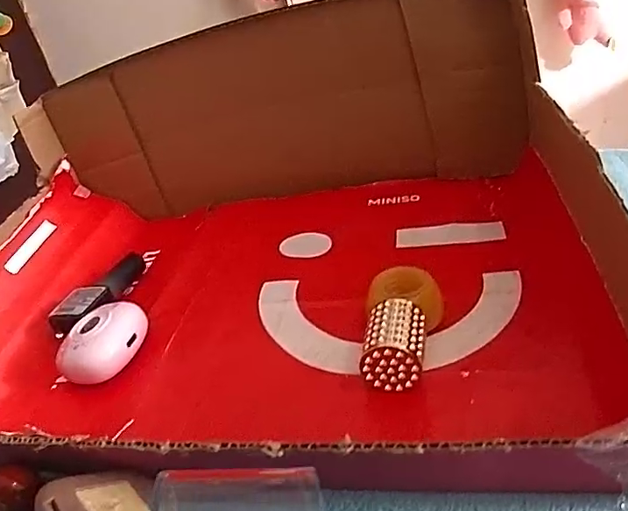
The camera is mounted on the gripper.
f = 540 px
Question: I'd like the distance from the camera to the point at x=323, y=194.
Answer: 396 millimetres

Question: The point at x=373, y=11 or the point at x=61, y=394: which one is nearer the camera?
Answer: The point at x=61, y=394

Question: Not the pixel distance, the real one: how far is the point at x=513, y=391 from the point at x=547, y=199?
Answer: 140 millimetres

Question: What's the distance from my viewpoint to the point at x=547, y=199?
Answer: 292 millimetres

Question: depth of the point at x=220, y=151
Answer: 396 millimetres

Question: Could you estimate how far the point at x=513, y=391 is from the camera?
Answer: 198 millimetres

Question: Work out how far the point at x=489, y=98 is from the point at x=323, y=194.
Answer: 139 millimetres

